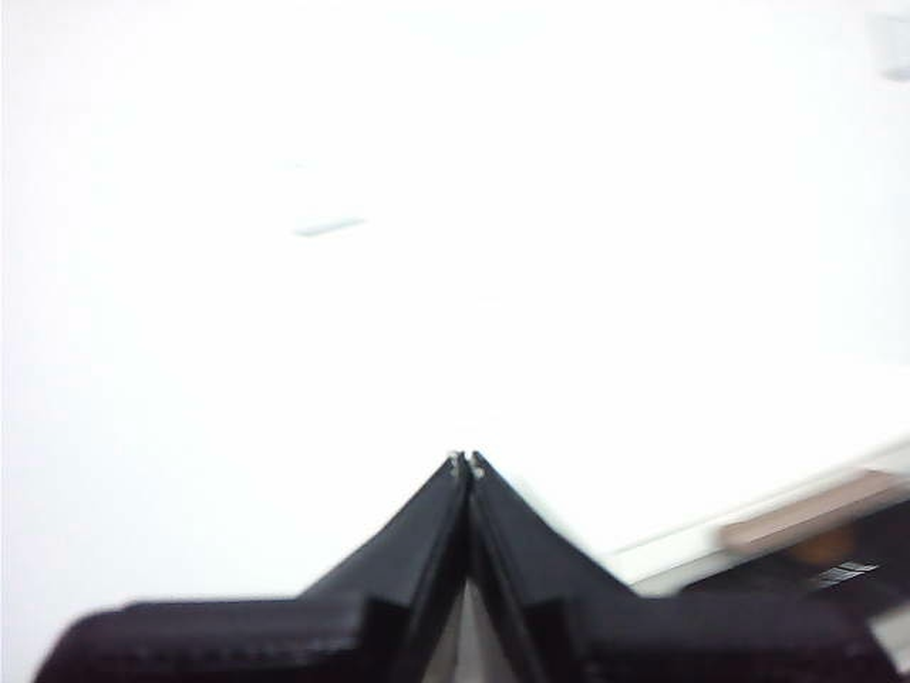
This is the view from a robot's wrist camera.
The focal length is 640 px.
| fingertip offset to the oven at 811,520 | Right by 232 mm / down by 194 mm / forward by 263 mm |
